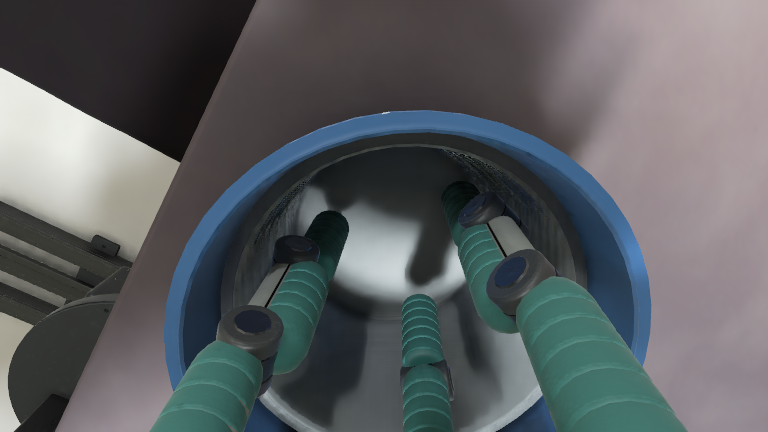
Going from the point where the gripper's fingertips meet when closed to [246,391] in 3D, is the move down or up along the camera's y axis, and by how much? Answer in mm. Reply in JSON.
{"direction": "down", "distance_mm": 18}

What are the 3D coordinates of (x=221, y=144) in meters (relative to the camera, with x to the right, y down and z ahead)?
(-0.075, -0.033, 0.190)

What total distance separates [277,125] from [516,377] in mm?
145

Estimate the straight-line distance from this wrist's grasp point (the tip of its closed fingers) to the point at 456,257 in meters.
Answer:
0.050

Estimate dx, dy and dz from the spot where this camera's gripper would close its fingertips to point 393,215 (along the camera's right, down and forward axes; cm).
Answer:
(-0.3, -1.8, 3.2)

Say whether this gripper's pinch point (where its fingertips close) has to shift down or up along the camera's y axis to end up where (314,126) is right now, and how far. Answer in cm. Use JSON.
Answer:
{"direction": "up", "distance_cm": 5.9}

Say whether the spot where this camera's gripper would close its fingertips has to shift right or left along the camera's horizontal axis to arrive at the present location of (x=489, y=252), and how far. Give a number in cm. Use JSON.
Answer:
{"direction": "right", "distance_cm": 1.9}

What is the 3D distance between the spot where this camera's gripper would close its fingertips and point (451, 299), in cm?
5.8

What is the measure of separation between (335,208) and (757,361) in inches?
10.36

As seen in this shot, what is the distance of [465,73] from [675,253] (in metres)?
0.148

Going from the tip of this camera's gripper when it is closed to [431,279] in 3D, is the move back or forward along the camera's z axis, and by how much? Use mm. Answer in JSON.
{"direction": "forward", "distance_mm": 43}

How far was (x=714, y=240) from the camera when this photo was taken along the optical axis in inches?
8.58

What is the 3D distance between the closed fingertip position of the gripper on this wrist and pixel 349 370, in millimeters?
53

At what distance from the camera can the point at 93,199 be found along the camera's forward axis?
94.3cm

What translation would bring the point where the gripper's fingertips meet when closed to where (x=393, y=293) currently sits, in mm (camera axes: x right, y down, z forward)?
(-3, 22, 45)

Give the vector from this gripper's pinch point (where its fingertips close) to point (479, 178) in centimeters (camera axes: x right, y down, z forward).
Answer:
(3.3, -3.4, 0.9)

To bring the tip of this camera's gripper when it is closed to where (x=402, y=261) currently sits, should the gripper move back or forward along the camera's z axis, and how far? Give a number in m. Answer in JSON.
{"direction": "forward", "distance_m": 0.040}

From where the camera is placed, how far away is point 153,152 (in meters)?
0.919

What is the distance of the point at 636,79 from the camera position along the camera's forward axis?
0.626 feet

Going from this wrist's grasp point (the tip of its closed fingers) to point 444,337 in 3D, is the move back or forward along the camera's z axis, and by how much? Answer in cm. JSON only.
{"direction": "forward", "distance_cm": 2.7}
